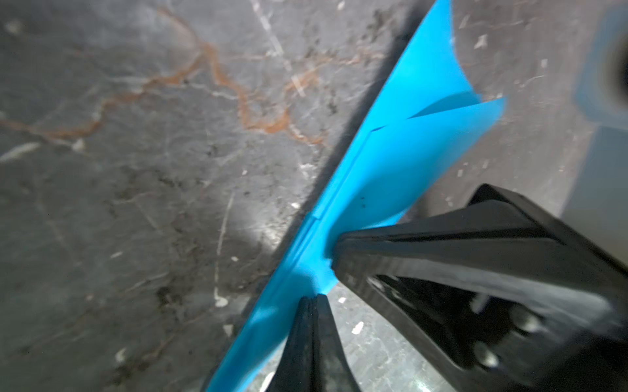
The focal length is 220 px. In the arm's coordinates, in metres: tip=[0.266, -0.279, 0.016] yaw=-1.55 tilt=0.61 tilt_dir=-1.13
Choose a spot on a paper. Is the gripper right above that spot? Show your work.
Paper: pixel (391, 163)
Spot straight below the gripper: (305, 304)
Gap right in the picture ~ 0.045 m
Gap up in the picture ~ 0.057 m
Picture right, in the arm's axes = (cos(yaw), sin(yaw)) = (cos(-1.55), sin(-1.55)) = (0.021, -1.000)
Picture up, in the arm's axes = (-sin(yaw), cos(yaw)) = (1.000, 0.021)
Move = gap right * picture right + gap up * picture up = 0.045 * (0.021, -1.000) + 0.057 * (1.000, 0.021) = (0.058, -0.044) m
Target = tip + move = (0.266, -0.279) + (0.058, -0.044) = (0.324, -0.323) m
Distance to move = sqrt(0.058**2 + (-0.044)**2) = 0.073 m
Lined up (within 0.02 m)? 0.073 >= 0.02, so no
